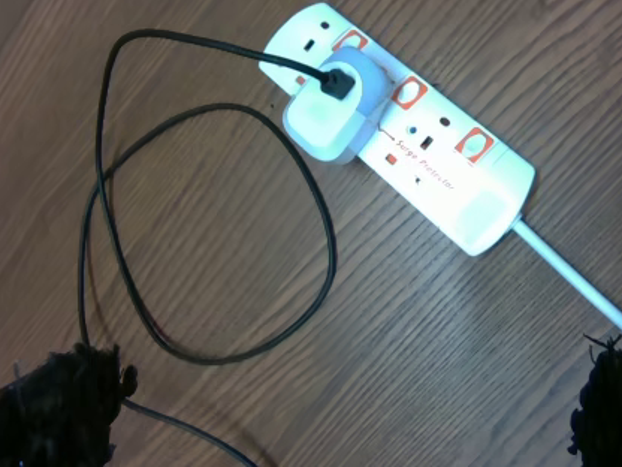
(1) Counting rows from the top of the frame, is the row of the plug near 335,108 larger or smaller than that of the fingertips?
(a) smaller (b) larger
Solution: a
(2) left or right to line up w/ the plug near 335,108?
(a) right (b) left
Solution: b
